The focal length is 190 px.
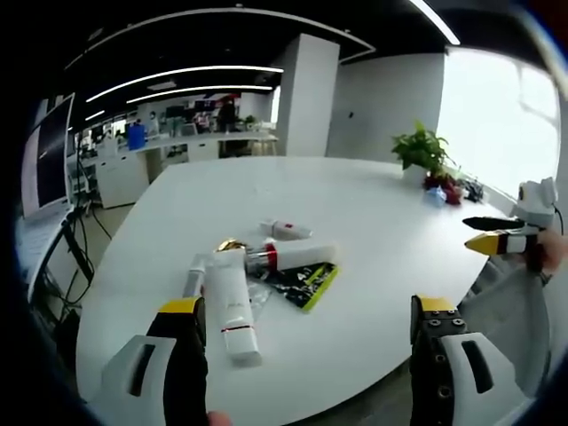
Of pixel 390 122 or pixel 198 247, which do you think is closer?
pixel 198 247

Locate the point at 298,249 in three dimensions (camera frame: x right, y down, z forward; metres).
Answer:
(-0.006, 0.051, 0.308)

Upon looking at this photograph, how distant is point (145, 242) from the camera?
309mm

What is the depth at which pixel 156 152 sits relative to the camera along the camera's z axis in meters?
2.319

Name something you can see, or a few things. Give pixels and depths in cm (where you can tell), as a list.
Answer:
- monitor [46,160]
- potted plant [424,151]: 77.6 cm
- white tabletop [373,213]: 55.0 cm

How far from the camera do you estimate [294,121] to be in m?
2.530

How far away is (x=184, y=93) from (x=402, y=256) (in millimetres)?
6318

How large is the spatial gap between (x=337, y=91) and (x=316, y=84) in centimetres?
102.8

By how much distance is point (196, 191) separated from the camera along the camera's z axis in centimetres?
57.2

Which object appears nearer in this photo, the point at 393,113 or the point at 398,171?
the point at 398,171

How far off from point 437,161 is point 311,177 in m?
0.730

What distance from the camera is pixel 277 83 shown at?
463.9 centimetres

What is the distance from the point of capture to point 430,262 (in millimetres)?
359

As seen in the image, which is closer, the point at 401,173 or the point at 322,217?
the point at 322,217

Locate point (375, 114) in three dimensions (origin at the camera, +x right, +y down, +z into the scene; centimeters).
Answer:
(117.1, -167.3, 250.4)

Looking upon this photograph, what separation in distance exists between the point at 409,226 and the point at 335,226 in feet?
0.800

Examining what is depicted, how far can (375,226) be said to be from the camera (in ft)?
1.578

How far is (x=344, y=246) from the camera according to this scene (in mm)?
392
